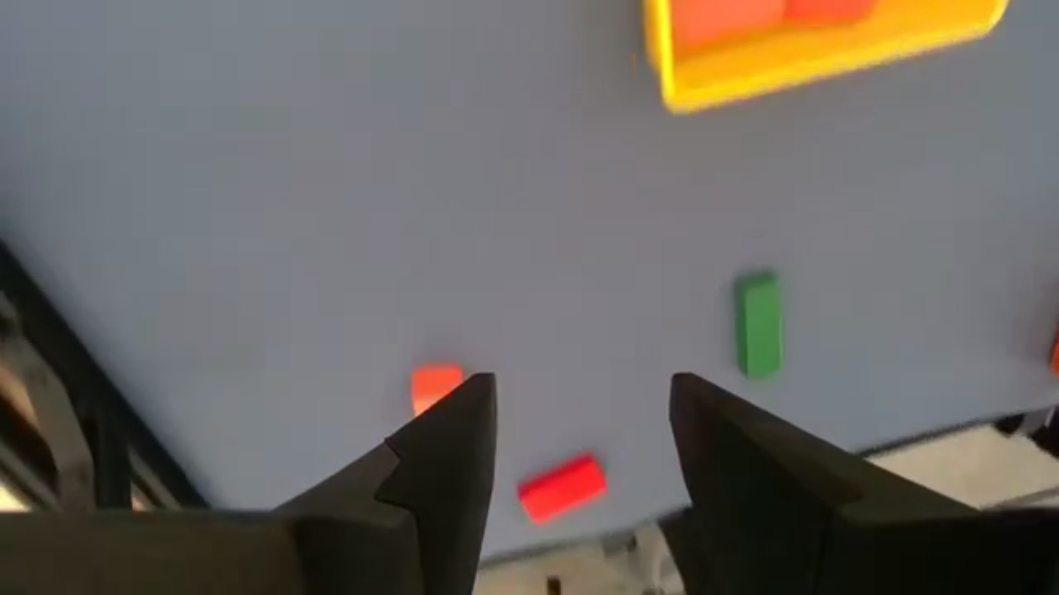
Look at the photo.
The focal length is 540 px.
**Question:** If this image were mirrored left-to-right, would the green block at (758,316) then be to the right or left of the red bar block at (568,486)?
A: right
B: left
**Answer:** B

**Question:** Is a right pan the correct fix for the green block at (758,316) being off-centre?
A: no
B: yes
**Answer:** B

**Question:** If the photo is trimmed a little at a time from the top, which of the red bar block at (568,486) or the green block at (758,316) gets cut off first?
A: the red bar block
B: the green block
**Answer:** B

